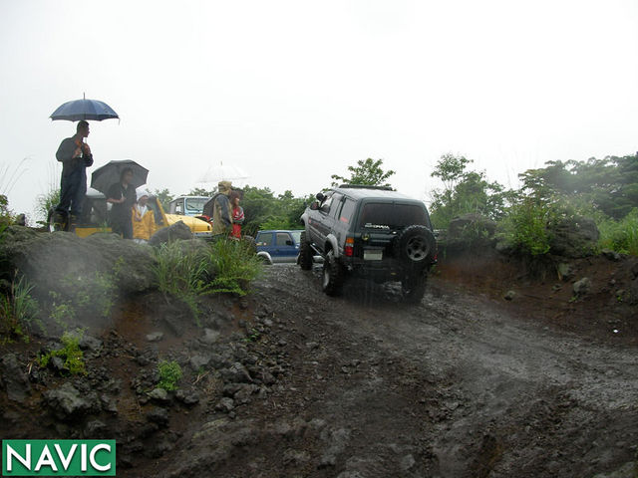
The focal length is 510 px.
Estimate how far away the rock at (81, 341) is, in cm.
547.3
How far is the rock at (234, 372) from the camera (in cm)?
579.7
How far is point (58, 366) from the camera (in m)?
5.00
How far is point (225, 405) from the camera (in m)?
5.33
